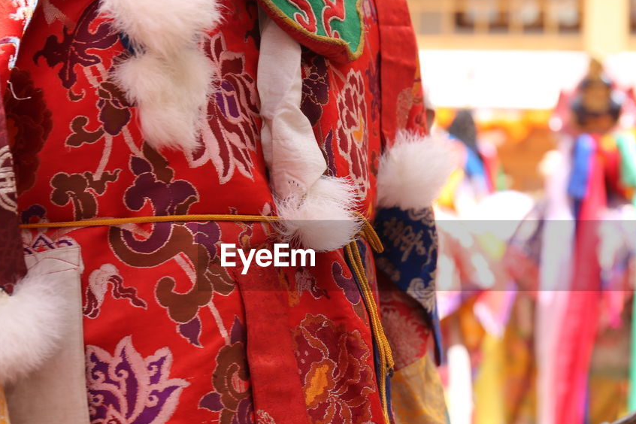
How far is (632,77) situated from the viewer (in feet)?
29.9

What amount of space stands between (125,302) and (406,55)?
0.48m

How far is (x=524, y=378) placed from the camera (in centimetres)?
300

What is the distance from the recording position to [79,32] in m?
0.81

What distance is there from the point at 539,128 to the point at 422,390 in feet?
25.8

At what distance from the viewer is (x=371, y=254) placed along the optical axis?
3.35 feet

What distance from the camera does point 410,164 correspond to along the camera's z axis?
1054mm

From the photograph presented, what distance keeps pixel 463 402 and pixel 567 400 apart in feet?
1.06

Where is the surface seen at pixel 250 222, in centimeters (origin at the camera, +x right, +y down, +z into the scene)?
(-6, 1, 85)

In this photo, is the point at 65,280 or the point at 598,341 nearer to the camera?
the point at 65,280

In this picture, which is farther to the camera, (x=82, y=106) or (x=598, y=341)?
(x=598, y=341)

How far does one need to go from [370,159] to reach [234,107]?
0.22 m

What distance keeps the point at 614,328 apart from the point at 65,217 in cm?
223

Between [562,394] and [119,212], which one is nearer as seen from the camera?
[119,212]

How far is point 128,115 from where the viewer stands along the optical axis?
31.8 inches

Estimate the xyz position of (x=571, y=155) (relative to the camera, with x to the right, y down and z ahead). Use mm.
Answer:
(740, -163, 2962)

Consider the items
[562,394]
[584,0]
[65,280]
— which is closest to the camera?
[65,280]

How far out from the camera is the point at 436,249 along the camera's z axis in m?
1.11

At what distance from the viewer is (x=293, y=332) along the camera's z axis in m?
0.87

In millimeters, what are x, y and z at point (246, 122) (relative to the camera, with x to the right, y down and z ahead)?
(-60, -75, 864)

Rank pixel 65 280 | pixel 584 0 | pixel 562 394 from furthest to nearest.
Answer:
pixel 584 0, pixel 562 394, pixel 65 280

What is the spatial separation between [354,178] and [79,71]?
28 cm

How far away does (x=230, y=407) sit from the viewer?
80cm
